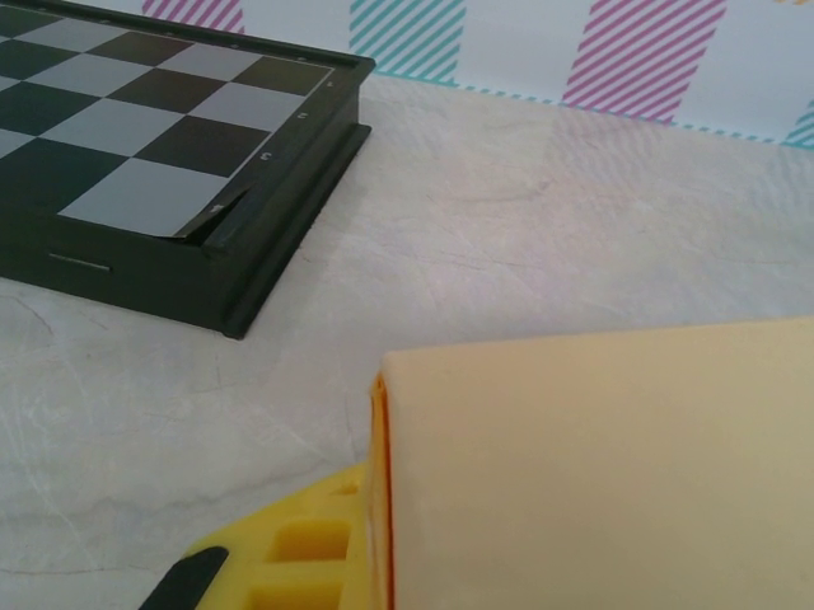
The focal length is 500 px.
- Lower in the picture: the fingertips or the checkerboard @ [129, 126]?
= the fingertips
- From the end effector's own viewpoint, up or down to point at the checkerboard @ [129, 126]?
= up
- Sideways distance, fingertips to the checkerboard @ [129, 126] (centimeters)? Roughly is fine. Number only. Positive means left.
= +11
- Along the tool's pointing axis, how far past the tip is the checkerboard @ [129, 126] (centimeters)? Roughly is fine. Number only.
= 15
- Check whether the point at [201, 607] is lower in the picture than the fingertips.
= yes
